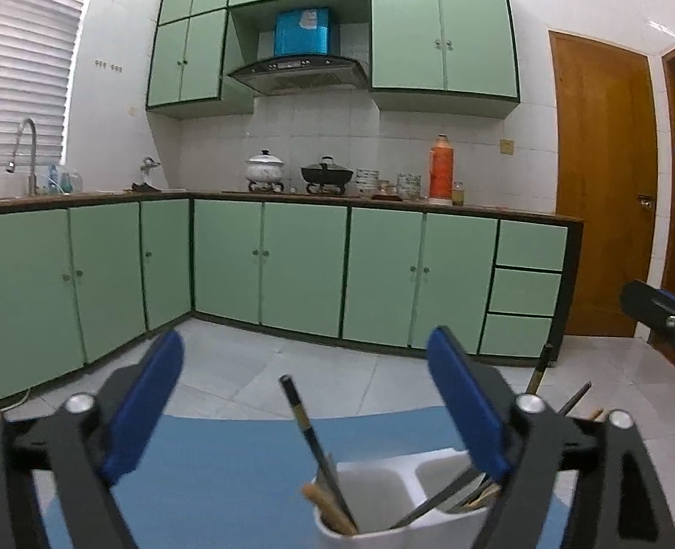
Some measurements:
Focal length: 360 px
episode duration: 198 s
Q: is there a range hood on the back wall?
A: Yes, there's a dark range hood mounted on the back wall.
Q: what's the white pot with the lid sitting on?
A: It's on a stove burner on the countertop.
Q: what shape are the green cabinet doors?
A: They're rectangular.
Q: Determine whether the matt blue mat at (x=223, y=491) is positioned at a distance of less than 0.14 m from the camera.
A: Nope.
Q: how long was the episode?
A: 198 s
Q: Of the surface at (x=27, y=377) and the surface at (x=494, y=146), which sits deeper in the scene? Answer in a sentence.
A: The surface at (x=494, y=146) lies farther out.
